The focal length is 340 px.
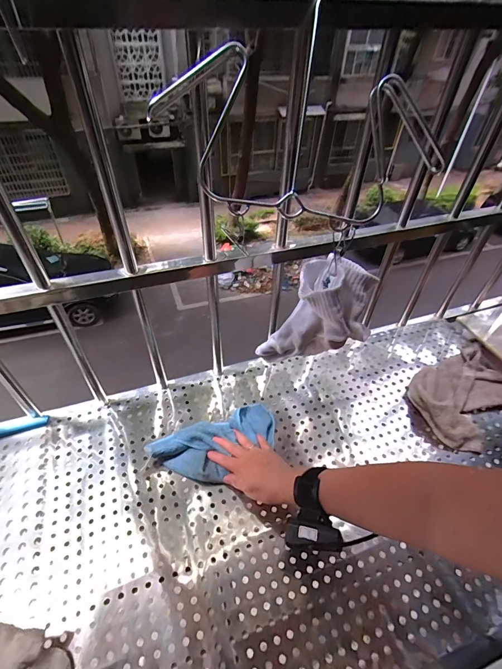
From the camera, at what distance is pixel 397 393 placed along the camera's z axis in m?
0.689

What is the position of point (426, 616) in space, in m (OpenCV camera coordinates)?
(0.229, 0.368, 0.443)

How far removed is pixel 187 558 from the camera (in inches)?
18.99

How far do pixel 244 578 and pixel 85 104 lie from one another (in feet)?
1.973

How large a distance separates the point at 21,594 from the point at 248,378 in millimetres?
471

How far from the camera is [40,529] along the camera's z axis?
50.6 cm

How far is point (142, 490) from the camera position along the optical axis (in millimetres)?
541

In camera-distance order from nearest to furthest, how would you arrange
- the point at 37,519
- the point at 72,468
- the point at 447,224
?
the point at 37,519 < the point at 72,468 < the point at 447,224

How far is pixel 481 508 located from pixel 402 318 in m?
0.562

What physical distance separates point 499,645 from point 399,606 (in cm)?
11.8

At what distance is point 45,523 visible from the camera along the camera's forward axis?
511mm

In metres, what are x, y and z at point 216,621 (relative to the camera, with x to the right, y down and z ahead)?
(-0.045, 0.369, 0.436)

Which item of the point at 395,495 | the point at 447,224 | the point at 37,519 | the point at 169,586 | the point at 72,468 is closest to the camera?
the point at 395,495

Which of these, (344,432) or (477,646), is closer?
(477,646)

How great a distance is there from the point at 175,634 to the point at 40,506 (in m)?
0.275

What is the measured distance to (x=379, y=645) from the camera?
426 millimetres

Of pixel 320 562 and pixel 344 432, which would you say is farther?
pixel 344 432

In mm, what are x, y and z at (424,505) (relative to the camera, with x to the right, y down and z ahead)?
(183, 181, 359)

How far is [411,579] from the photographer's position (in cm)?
47.0

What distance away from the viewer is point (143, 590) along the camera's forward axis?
0.456 m

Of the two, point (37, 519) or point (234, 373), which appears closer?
point (37, 519)

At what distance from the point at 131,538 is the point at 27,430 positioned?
28.1cm

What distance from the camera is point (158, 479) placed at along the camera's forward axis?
55.6cm
